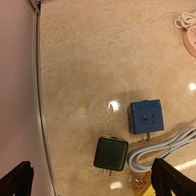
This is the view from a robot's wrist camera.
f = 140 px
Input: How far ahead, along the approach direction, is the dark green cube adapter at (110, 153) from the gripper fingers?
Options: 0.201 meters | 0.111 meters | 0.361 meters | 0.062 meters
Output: 0.111 meters
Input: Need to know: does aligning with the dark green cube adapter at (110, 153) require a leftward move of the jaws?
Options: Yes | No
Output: No
